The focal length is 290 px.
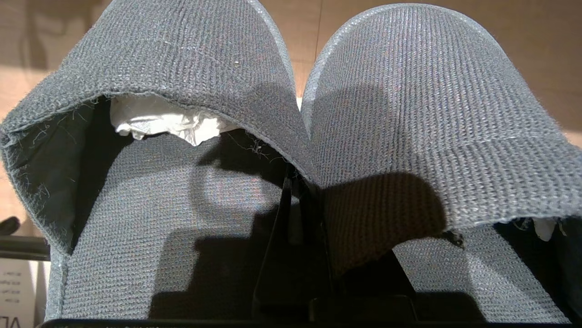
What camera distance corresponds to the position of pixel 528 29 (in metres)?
0.542

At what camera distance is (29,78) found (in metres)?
0.554

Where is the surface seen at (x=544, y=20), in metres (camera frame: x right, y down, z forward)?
(0.476, -0.271, 0.541)

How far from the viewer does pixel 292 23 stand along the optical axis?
547 mm

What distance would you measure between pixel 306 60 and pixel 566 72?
491 millimetres

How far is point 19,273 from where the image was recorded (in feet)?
1.024

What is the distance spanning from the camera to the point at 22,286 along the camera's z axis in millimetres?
312

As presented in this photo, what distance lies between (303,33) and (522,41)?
1.358ft

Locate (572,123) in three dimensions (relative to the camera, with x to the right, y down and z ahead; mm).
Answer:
(532, -79, 543)

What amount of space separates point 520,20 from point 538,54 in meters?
0.072

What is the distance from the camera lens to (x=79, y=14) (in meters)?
0.551

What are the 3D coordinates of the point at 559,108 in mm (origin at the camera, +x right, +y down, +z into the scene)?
(508, -106, 543)

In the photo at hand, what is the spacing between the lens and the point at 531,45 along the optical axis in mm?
542

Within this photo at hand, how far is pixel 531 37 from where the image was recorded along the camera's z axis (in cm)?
54.2

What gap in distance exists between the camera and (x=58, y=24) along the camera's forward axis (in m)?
0.552
